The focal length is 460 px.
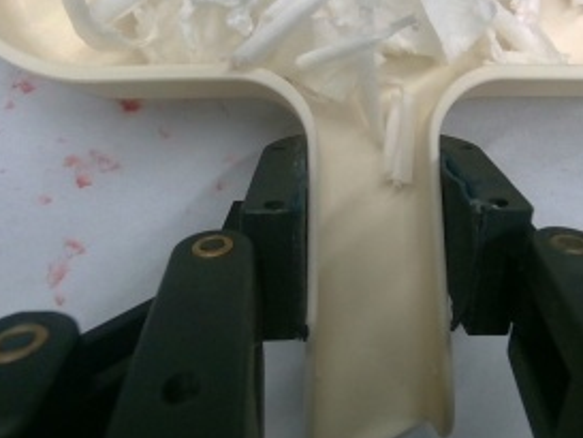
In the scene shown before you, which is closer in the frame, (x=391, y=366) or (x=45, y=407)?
(x=45, y=407)

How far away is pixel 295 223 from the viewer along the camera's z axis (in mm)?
64

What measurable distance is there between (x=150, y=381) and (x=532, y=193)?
9.5cm

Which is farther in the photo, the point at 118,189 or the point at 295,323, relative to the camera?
the point at 118,189

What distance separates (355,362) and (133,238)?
0.193ft

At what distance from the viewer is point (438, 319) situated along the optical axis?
0.259ft

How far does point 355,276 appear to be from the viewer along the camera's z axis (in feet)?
0.284

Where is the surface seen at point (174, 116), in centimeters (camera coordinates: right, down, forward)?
(-2.7, -2.4, 11.2)

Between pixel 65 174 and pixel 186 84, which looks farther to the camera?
pixel 65 174

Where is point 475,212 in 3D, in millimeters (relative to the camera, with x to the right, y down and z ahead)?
(26, -1, 62)

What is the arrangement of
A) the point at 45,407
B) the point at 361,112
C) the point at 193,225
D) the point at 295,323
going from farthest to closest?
the point at 193,225, the point at 361,112, the point at 295,323, the point at 45,407

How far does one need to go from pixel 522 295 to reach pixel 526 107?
6.2cm

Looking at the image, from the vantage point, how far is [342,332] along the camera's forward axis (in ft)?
0.283

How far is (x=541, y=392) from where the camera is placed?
58 mm

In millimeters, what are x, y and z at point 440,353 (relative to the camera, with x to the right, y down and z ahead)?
(26, 24, 79)

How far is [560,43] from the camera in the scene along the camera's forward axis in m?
0.091

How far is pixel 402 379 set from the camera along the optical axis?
0.281ft

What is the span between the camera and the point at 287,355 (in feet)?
0.345

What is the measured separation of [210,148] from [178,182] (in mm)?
11

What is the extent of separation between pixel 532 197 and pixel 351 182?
0.159 feet

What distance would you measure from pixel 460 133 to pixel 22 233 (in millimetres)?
104

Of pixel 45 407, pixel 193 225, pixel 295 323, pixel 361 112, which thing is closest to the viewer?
pixel 45 407

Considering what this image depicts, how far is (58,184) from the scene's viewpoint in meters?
0.113
